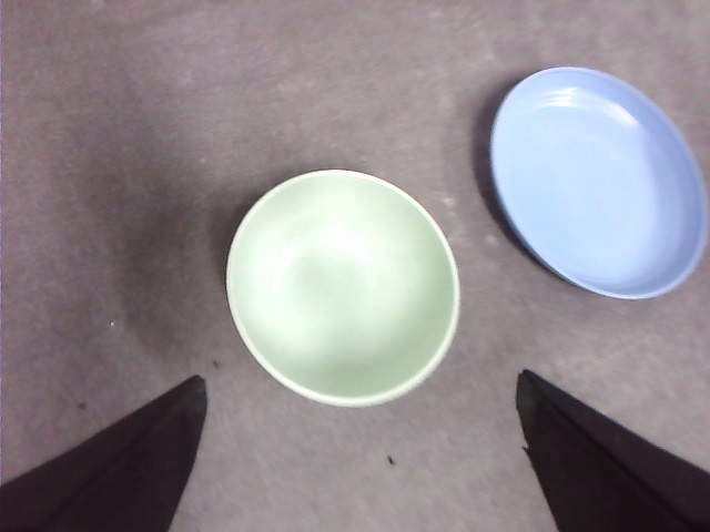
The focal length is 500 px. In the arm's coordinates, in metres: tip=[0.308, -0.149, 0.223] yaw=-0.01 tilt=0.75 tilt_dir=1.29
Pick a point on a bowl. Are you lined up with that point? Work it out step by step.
Bowl: pixel (343, 285)
Spot straight below the gripper: (286, 428)
Error right in the image ≈ 0.032 m
Error up in the image ≈ 0.089 m
Image right, in the arm's axes = (cos(yaw), sin(yaw)) = (cos(-0.01), sin(-0.01)) = (1.000, -0.010)
Image up, in the arm's axes = (-sin(yaw), cos(yaw)) = (0.010, 1.000)
Move = error right × image right + error up × image up = 0.032 × (1.000, -0.010) + 0.089 × (0.010, 1.000) = (0.033, 0.089) m
New position = tip + move = (0.308, -0.149) + (0.033, 0.089) = (0.341, -0.060) m
Length of the move = √(0.033² + 0.089²) = 0.095 m
Lined up (within 0.02 m)? 0.095 ≥ 0.02, so no
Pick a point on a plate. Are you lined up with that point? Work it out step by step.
Plate: pixel (599, 182)
Spot straight below the gripper: (286, 428)
Error right in the image ≈ 0.254 m
Error up in the image ≈ 0.200 m
Image right, in the arm's axes = (cos(yaw), sin(yaw)) = (cos(-0.01), sin(-0.01)) = (1.000, -0.010)
Image up, in the arm's axes = (-sin(yaw), cos(yaw)) = (0.010, 1.000)
Move = error right × image right + error up × image up = 0.254 × (1.000, -0.010) + 0.200 × (0.010, 1.000) = (0.256, 0.197) m
New position = tip + move = (0.308, -0.149) + (0.256, 0.197) = (0.564, 0.048) m
Length of the move = √(0.256² + 0.197²) = 0.323 m
Lined up (within 0.02 m)? 0.323 ≥ 0.02, so no
